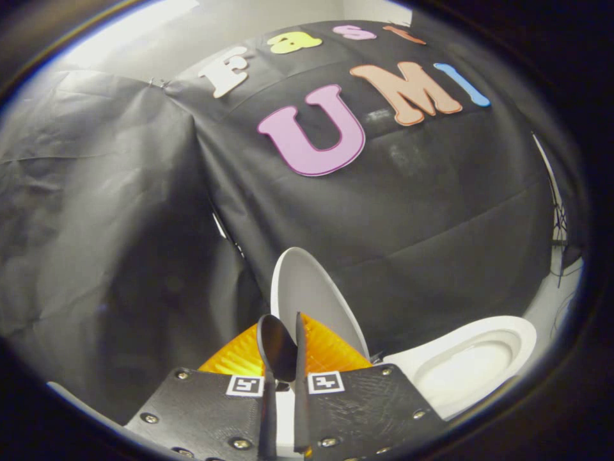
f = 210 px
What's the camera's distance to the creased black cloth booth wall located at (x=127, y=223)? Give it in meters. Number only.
0.291
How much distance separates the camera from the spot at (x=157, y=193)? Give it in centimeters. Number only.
37.3
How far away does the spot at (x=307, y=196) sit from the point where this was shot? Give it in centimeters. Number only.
64.8
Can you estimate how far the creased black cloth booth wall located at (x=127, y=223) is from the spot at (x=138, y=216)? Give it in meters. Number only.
0.032
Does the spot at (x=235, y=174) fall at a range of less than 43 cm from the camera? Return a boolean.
False
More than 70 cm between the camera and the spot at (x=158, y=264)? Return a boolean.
False
